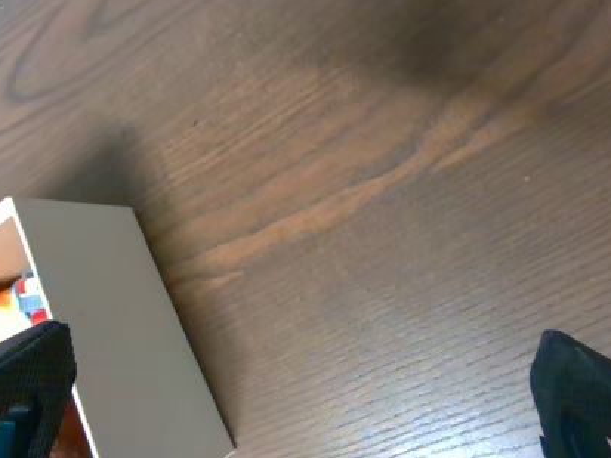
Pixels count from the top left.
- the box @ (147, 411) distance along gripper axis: 4.6 in
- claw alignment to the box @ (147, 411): Left 3.3 in, down 5.9 in
